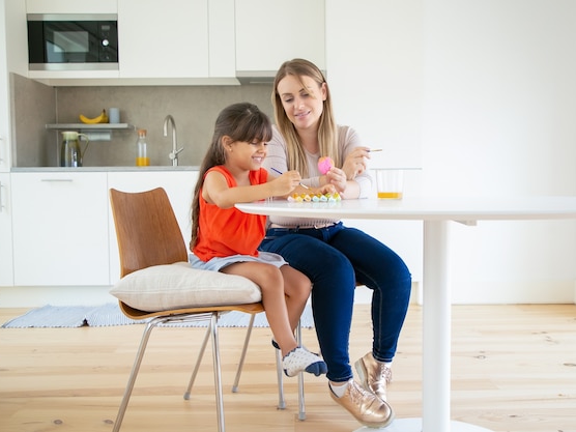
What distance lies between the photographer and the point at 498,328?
2.94 m

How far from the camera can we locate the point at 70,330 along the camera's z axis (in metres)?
2.99

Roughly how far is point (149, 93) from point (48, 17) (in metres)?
0.77

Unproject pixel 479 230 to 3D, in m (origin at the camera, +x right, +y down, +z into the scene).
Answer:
(1.13, 0.09, 3.52)

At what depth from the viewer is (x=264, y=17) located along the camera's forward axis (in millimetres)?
3610

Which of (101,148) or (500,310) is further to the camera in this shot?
(101,148)

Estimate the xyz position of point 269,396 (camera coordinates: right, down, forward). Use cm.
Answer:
(-6, 62, 205)

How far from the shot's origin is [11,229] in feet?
11.3

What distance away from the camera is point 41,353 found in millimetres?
2597

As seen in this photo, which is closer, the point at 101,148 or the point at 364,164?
the point at 364,164

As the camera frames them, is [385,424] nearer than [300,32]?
Yes

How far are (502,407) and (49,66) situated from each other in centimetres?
315

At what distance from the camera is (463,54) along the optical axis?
350 centimetres

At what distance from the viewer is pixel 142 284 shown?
4.91 feet

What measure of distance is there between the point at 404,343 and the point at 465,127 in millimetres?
1474

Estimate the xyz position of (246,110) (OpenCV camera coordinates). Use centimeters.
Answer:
(-13, -32, 182)

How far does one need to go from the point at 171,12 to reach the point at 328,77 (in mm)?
1064

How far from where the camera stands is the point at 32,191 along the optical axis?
3448mm

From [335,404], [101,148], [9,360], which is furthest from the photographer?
[101,148]

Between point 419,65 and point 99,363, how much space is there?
7.64 ft

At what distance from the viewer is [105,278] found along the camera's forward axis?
11.5ft

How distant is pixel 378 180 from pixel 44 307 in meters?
2.54

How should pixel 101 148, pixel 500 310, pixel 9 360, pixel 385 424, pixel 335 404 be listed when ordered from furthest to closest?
pixel 101 148 → pixel 500 310 → pixel 9 360 → pixel 335 404 → pixel 385 424
